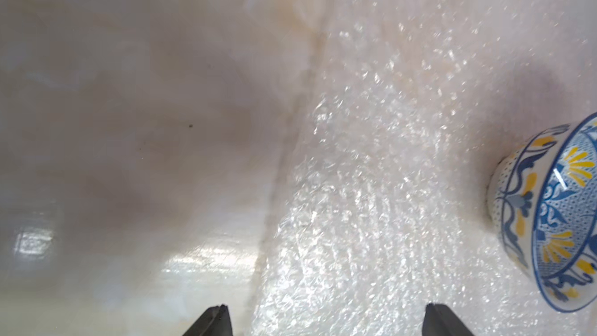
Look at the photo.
1. If you stood in front of the camera, facing it, which way, left or right, would you turn your head to look straight at the bubble wrap located at (477, 48)?
Left
2. If you counted objects on each side of the photo's vertical midline, which side's count, right or left, would include the bowl located at (566, 187)?
Right
